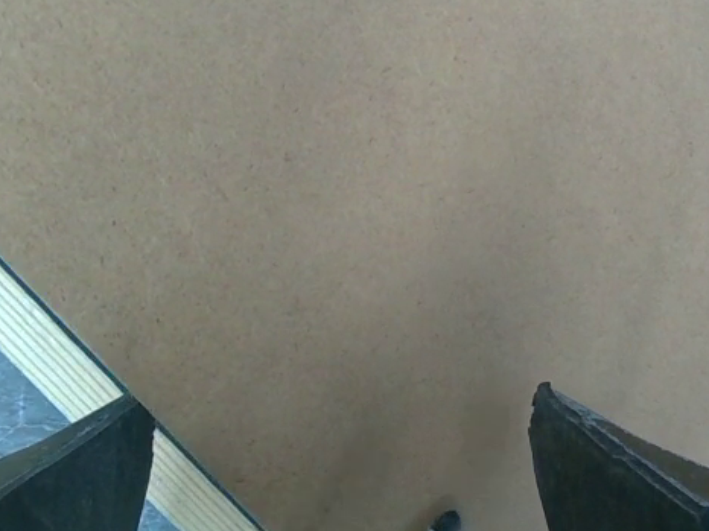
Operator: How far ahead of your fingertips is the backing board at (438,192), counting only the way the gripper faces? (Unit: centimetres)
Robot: Approx. 8.1 cm
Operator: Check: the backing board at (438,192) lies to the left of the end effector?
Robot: No
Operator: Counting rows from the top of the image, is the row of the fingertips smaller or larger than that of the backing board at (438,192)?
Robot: Larger
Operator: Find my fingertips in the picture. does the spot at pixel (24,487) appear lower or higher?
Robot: Lower
